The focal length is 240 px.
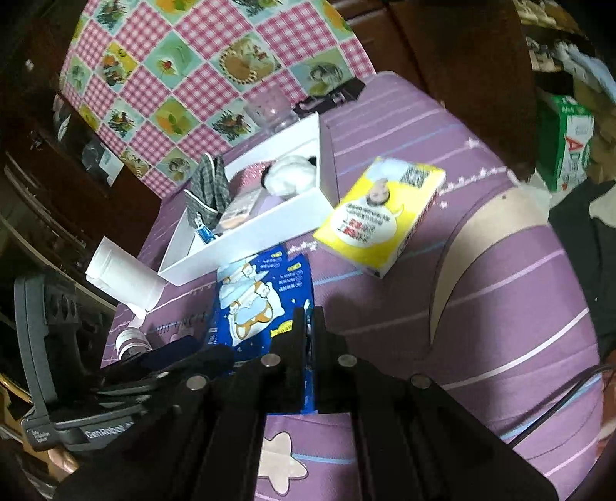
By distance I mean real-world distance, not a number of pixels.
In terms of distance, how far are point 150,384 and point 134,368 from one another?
0.297ft

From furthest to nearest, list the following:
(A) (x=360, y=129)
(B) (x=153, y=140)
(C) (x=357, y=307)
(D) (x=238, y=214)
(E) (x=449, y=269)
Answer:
(B) (x=153, y=140), (A) (x=360, y=129), (D) (x=238, y=214), (C) (x=357, y=307), (E) (x=449, y=269)

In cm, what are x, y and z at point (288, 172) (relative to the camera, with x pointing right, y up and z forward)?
(-1.6, 7.9, 21.7)

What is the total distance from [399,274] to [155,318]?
359mm

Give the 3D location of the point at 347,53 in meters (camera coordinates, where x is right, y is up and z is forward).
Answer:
(0.090, 0.424, 0.360)

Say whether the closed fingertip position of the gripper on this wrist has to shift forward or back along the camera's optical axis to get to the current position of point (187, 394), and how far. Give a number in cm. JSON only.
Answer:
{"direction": "back", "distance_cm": 7.0}

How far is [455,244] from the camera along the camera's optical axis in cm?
13.5

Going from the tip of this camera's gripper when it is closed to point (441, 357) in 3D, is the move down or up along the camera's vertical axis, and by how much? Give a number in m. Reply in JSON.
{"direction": "down", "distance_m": 0.020}

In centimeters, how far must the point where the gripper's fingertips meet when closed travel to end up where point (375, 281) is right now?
5.6

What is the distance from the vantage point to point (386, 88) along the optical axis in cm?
32.0

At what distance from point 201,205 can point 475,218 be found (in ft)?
0.985

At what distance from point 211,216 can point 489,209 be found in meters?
0.298

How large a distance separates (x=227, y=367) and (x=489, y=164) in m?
0.253

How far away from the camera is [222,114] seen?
48.3 centimetres

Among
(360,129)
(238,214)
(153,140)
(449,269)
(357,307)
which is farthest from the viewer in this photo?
(153,140)

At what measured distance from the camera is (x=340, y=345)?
9.2 centimetres

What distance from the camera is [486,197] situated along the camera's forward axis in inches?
5.32

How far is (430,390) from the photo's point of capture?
0.197 feet

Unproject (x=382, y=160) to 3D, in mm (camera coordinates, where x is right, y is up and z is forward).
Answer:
(68, 82, 189)

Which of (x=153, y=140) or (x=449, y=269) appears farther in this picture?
(x=153, y=140)

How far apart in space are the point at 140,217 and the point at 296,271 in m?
0.941

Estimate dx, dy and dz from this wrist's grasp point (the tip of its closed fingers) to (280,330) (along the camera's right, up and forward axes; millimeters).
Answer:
(-20, -20, 39)

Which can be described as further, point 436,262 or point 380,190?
point 380,190

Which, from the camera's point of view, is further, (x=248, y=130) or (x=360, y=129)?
(x=248, y=130)

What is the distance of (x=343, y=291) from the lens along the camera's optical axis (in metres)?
0.166

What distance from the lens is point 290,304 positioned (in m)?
0.177

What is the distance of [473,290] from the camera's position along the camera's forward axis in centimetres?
11.3
